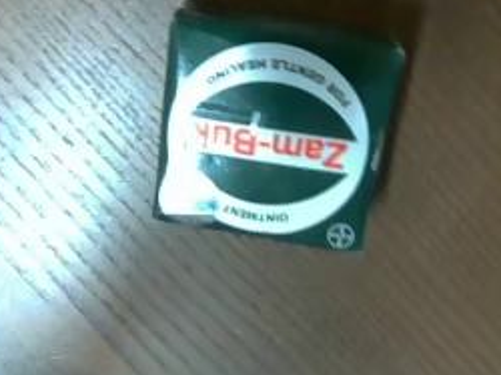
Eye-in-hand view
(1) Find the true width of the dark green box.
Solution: To grasp the dark green box, the gripper must open about 6 cm.
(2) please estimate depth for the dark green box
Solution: Seen from the camera, the dark green box lies at a depth of 18 cm.
